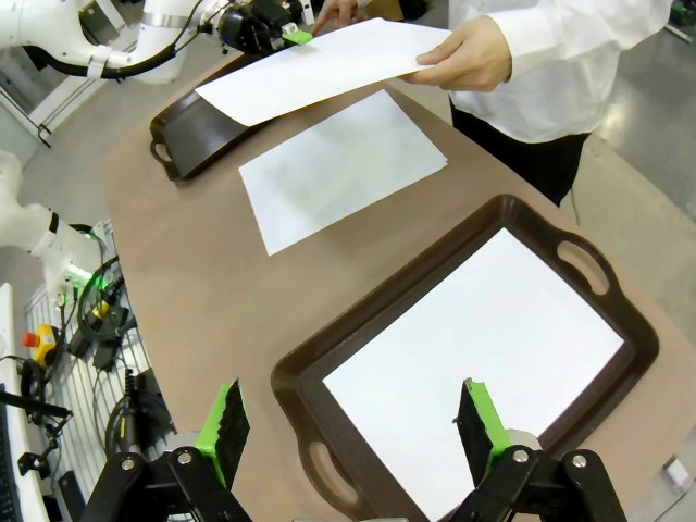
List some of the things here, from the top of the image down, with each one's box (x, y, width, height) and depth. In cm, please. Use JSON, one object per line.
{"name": "brown tray", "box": [150, 54, 120, 128], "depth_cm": 76.4}
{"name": "brown tray", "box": [272, 196, 387, 326], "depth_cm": 44.5}

